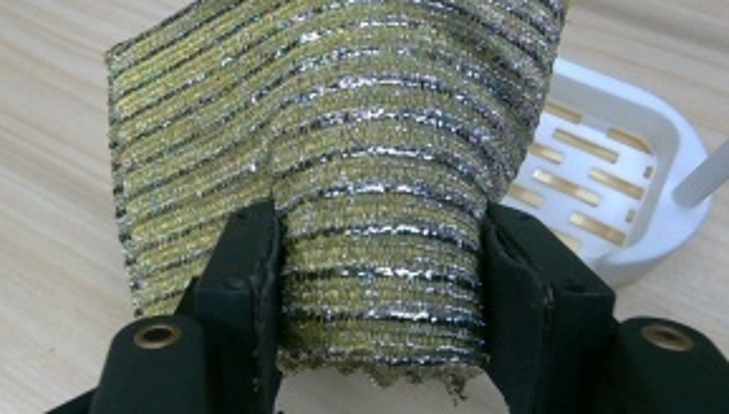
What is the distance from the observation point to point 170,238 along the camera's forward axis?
11.5 centimetres

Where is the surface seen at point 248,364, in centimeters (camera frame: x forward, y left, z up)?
(7.4, 1.6, -2.2)

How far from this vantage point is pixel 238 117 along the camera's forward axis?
0.105 meters

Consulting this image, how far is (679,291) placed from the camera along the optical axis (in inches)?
7.14

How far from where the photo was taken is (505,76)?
0.100 m

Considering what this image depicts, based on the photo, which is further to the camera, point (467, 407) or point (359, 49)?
point (467, 407)

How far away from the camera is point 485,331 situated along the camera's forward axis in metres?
0.090

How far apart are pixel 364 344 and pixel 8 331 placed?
16.5 centimetres

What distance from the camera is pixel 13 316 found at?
0.188m

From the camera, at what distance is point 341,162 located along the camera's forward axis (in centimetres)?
9.0

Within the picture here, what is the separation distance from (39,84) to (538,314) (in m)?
0.239

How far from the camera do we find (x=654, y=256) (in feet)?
0.525

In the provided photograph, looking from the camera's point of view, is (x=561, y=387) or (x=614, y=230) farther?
(x=614, y=230)

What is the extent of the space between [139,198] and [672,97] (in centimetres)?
19.5

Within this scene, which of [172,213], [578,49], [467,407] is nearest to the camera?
[172,213]

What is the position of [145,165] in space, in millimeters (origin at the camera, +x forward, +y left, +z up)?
(122, 50, 10)

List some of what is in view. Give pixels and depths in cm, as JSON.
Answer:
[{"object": "white rack", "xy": [614, 162], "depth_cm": 19.0}]

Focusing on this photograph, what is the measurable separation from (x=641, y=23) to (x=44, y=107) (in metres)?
0.252
